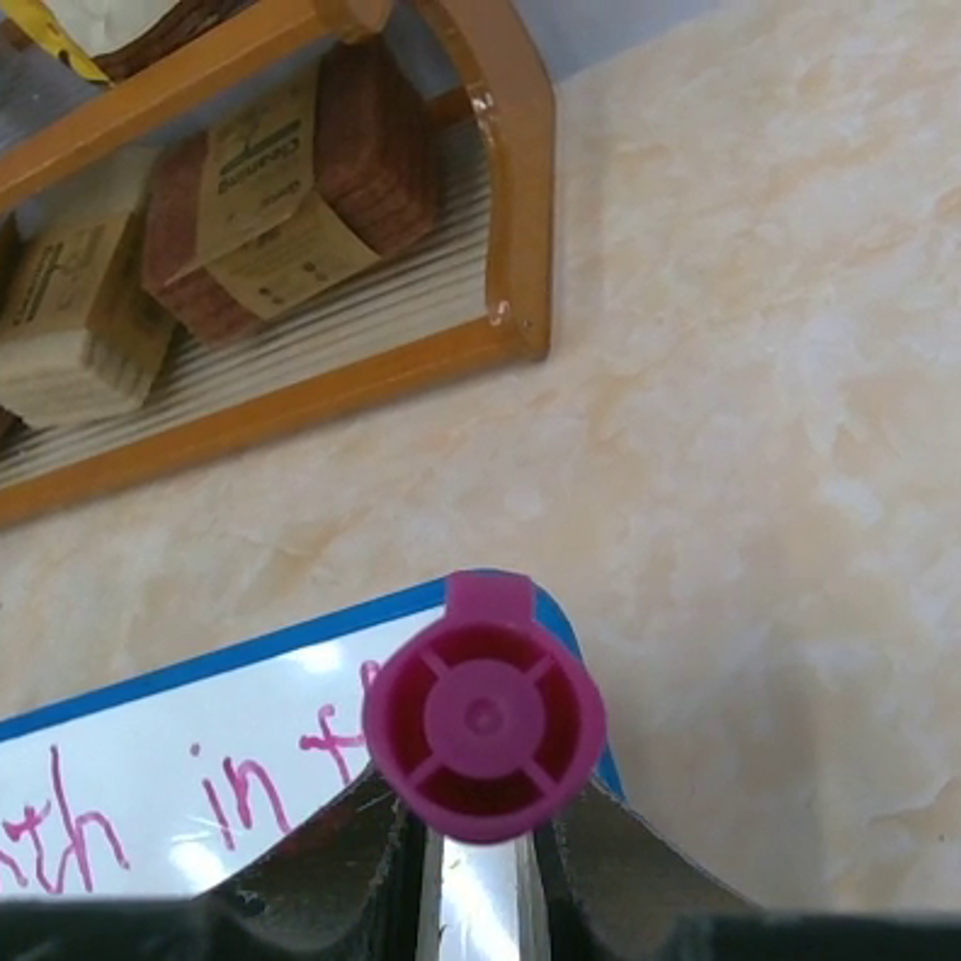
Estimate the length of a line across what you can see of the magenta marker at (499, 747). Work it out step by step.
Real size ≈ 1.7 cm
Endpoints: (426, 629), (545, 821)
Size in pixels = √((545 − 426)² + (821 − 629)²) = 226 px
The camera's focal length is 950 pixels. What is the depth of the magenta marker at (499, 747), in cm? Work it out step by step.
Depth = focal length × real size ÷ size in pixels = 950 × 1.7 ÷ 226 = 7.1 cm
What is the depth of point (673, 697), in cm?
32.4
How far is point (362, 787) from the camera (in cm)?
10.7
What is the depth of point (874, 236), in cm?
36.3
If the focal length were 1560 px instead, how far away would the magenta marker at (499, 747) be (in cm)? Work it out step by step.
Depth = focal length × real size ÷ size in pixels = 1560 × 1.7 ÷ 226 = 11.7 cm
